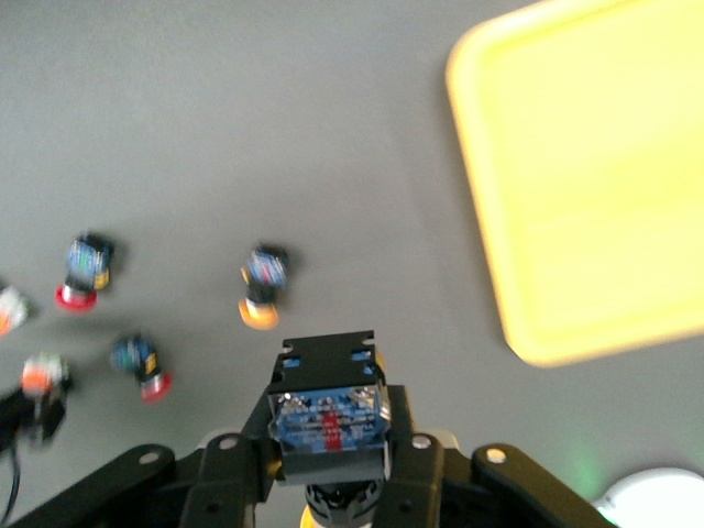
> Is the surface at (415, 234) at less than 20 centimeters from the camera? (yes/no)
no
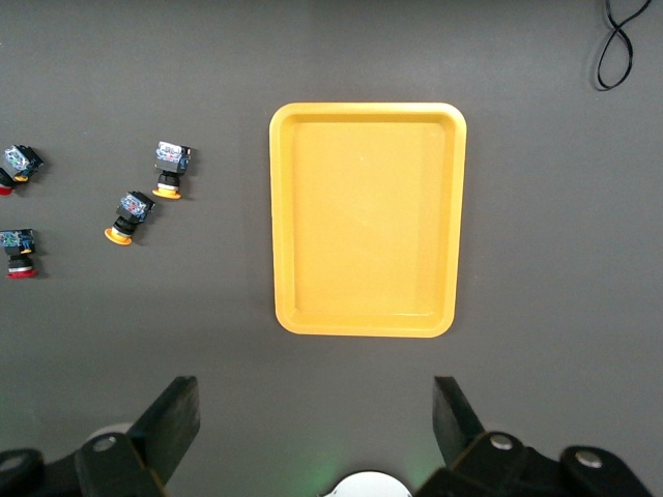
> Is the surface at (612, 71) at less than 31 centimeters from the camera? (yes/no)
no
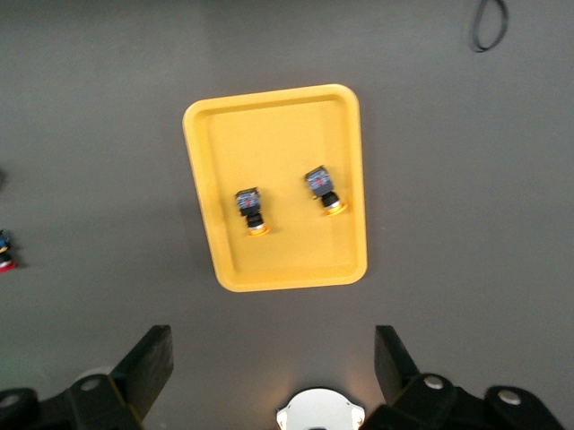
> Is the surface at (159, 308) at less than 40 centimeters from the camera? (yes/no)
no
